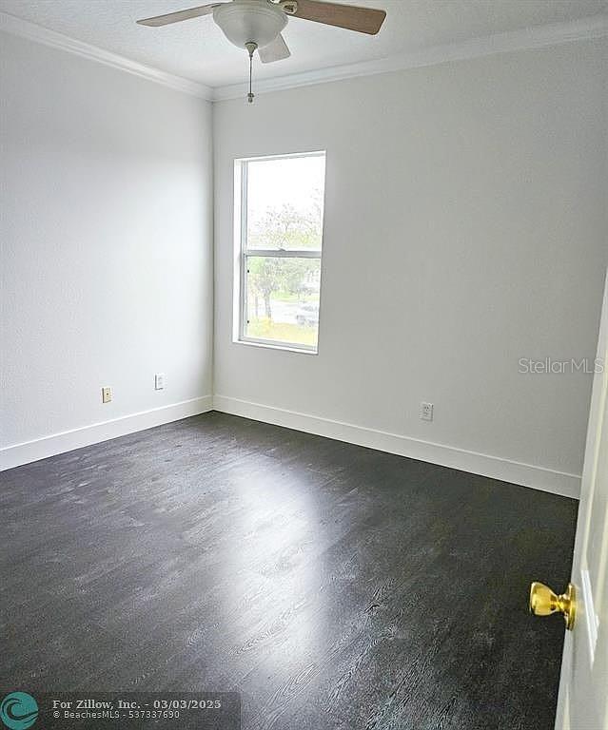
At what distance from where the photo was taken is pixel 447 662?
192cm

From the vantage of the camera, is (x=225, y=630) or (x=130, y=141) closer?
(x=225, y=630)

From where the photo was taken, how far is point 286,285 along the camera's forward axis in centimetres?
441

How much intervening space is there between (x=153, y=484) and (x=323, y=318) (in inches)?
65.1

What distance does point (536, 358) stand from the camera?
3.30 m

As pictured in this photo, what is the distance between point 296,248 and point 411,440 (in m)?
1.65

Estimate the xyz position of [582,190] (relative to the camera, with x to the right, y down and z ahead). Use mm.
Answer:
(1483, -929, 3035)

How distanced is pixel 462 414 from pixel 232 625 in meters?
2.08

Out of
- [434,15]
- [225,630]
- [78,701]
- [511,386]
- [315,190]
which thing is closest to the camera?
[78,701]

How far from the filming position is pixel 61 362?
362 centimetres

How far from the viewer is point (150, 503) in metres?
3.04

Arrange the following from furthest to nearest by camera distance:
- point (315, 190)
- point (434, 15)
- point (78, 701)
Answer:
point (315, 190) → point (434, 15) → point (78, 701)

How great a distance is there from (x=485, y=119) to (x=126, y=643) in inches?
125

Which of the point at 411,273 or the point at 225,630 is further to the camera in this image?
the point at 411,273

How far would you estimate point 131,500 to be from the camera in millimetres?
3072

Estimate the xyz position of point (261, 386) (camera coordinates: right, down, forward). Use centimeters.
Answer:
(-34, 17, 456)

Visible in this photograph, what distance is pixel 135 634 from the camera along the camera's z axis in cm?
201

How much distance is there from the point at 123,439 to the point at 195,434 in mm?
507

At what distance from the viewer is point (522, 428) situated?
3395mm

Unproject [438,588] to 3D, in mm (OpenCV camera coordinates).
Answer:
(553, 923, 2352)

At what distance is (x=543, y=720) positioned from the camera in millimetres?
1684

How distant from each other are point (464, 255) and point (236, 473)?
1.92 metres

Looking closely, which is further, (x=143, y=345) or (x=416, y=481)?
(x=143, y=345)
